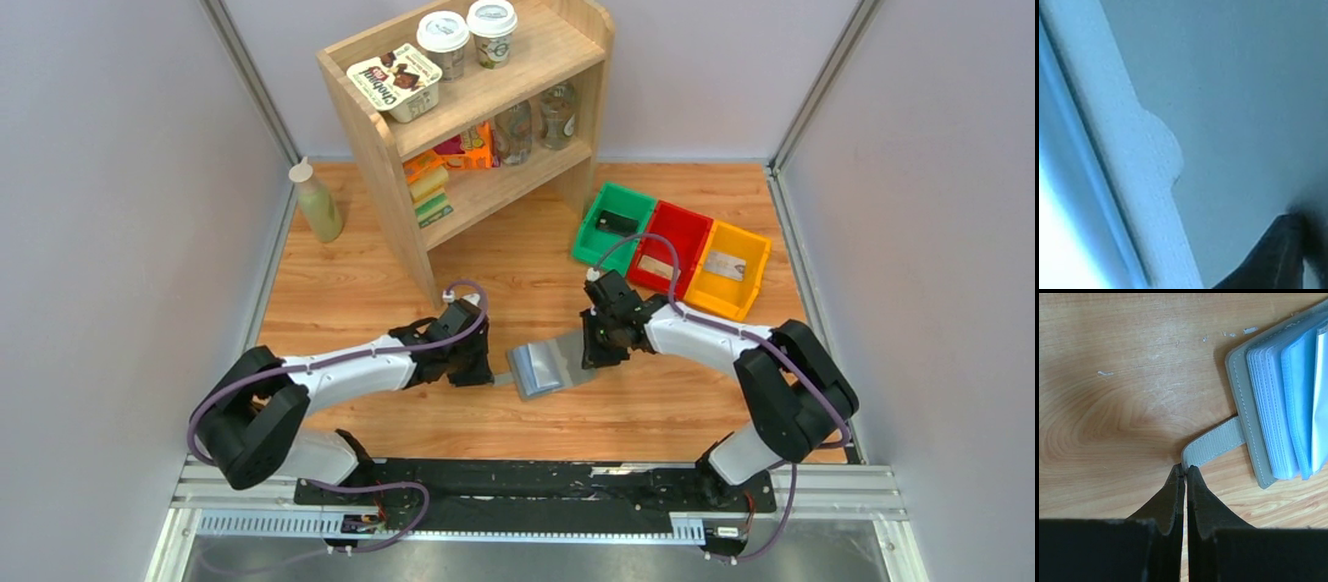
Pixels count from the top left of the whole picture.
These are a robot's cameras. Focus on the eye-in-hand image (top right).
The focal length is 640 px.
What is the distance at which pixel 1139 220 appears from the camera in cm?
17.0

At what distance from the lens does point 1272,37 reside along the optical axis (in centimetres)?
13.0

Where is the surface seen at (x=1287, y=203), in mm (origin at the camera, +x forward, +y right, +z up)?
(149, 25, -14)

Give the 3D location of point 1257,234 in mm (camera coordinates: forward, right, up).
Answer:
(158, 19, -23)

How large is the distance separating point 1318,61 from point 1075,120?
0.061 meters

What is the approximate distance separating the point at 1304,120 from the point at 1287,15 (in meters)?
0.024

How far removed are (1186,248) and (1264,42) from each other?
64mm

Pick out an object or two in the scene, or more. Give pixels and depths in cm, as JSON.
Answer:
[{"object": "grey cover", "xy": [1232, 54], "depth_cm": 13.6}]

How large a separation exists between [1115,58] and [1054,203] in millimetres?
39

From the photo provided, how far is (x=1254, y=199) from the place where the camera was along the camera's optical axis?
15.3 cm

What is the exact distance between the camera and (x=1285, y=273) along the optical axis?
10.8 centimetres

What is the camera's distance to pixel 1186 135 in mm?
152

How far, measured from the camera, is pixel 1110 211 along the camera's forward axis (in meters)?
0.168

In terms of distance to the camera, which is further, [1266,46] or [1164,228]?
[1164,228]

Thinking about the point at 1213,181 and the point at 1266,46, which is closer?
the point at 1266,46

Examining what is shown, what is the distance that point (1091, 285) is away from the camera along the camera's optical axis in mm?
173

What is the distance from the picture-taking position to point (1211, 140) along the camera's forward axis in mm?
149
